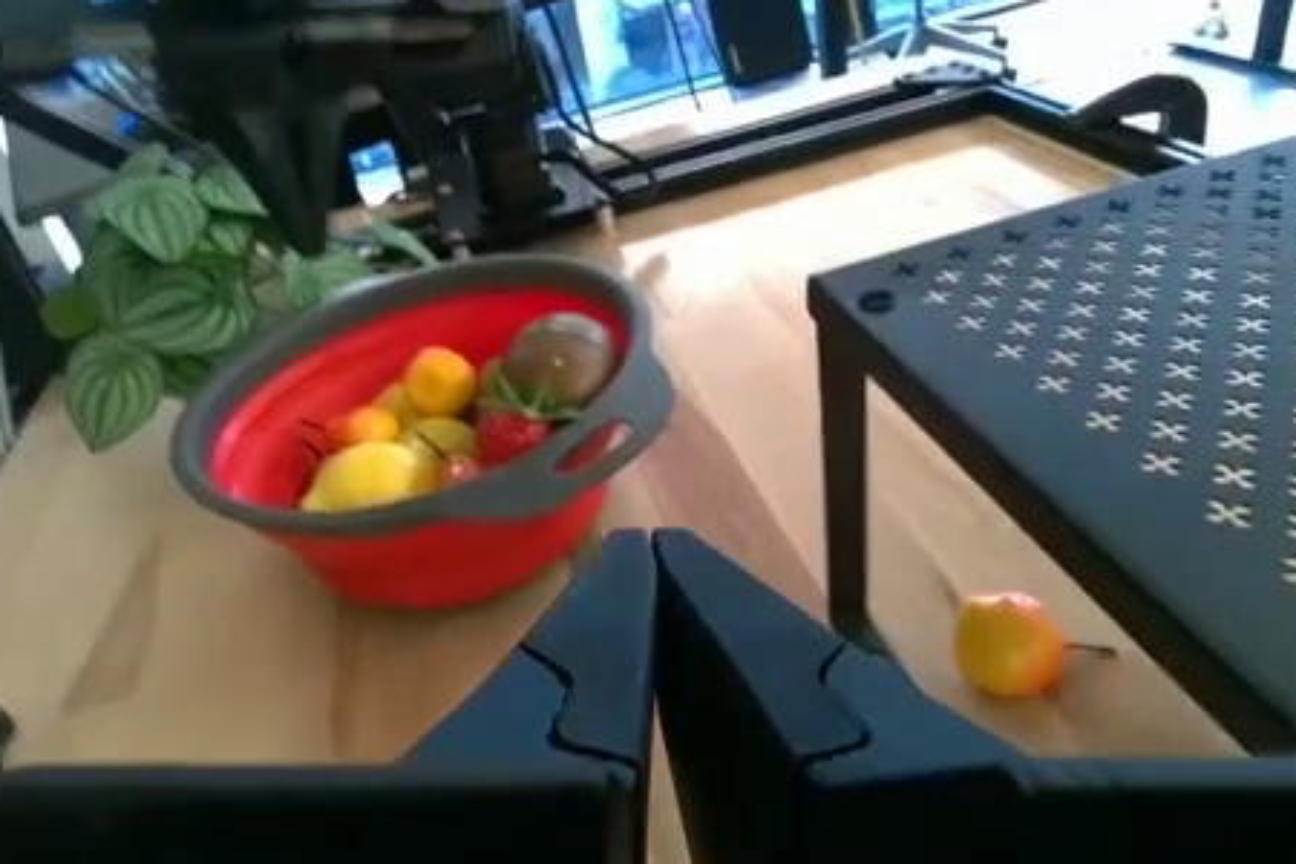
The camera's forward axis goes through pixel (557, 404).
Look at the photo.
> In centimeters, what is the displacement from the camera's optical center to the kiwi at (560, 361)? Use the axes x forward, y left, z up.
36.1, 0.5, 1.5
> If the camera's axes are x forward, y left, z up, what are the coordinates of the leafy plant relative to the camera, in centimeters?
49.9, 20.3, 6.3
